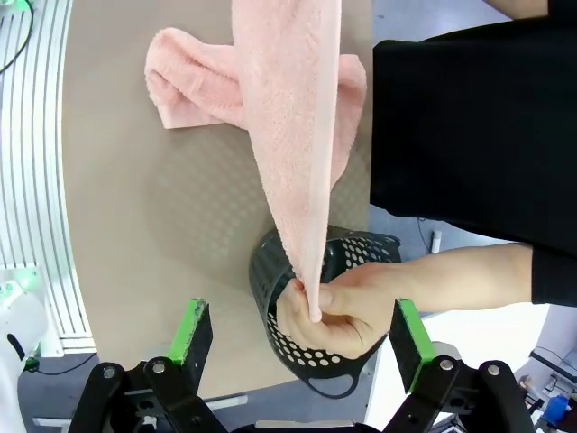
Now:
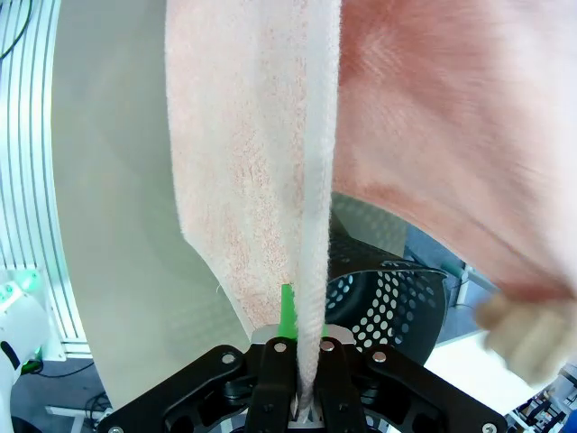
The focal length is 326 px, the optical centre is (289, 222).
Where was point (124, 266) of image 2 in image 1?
[127, 255]
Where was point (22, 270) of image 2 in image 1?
[21, 268]
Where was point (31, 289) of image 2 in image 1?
[30, 286]
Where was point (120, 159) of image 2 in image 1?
[125, 160]
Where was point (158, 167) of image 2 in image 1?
[158, 167]
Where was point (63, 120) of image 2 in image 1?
[73, 126]
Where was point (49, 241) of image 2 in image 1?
[49, 240]
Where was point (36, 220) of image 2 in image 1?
[37, 221]
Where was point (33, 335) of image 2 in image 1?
[34, 329]
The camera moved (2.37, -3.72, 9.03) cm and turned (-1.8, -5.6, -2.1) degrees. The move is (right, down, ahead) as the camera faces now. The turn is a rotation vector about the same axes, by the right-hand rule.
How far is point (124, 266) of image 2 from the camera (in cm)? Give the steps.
In image 1: (127, 255)
Lens distortion: too large to triangulate
Estimated depth ≈ 47.0 cm
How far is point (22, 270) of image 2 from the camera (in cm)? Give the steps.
In image 1: (21, 268)
Lens distortion: too large to triangulate
Estimated depth ≈ 53.8 cm
